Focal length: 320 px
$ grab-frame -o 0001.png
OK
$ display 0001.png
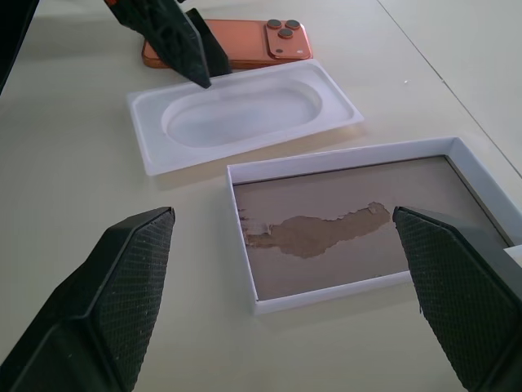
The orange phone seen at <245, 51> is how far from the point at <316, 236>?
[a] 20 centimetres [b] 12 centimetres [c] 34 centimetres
a
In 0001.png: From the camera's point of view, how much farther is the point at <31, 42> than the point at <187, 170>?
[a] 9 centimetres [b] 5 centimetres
a
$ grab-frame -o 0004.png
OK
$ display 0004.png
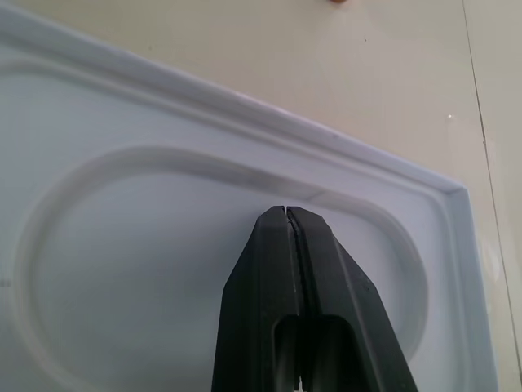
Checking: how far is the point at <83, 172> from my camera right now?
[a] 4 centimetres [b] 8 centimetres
b
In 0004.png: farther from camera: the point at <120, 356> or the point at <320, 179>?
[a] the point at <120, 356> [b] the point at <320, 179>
b
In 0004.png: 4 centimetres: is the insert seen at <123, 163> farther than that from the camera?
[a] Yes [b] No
a
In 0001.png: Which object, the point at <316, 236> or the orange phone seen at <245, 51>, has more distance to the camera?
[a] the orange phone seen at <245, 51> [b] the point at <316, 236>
a
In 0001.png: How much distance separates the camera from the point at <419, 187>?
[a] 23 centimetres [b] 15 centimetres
a
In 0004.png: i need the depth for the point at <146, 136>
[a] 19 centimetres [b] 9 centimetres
b
